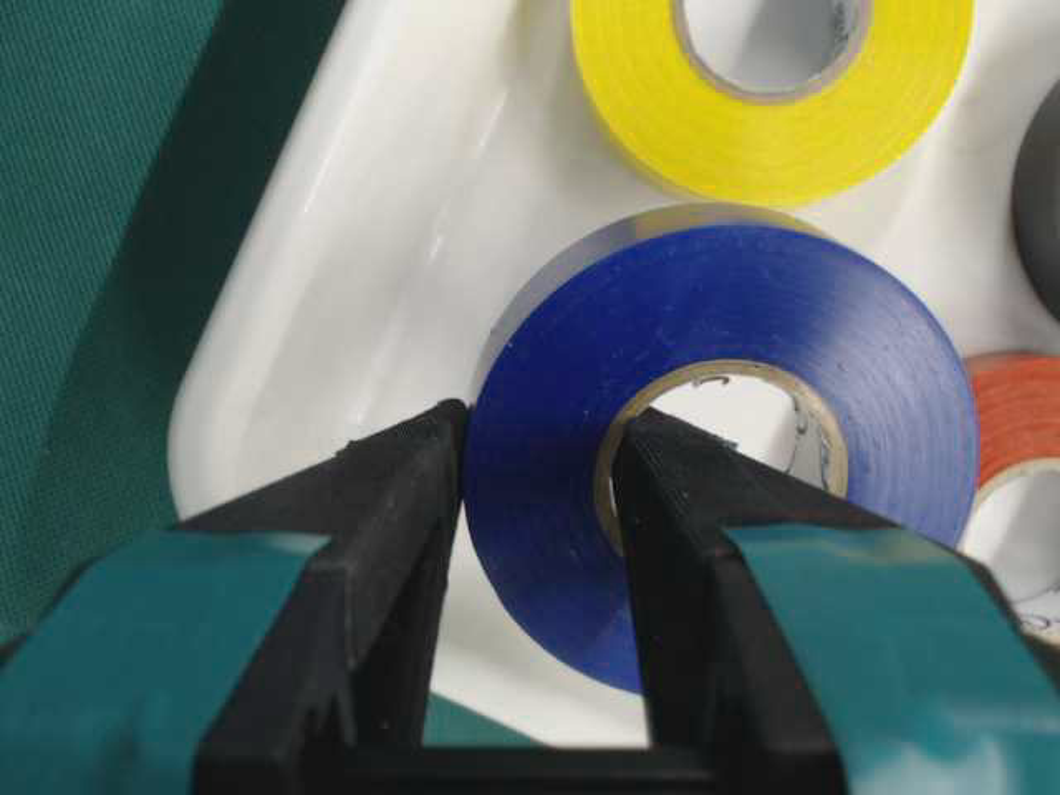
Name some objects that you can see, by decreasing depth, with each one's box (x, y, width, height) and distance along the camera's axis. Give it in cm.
- white plastic tray: [171, 0, 889, 745]; 21.2 cm
- red tape roll: [966, 353, 94, 137]; 19.9 cm
- yellow tape roll: [571, 0, 403, 205]; 19.8 cm

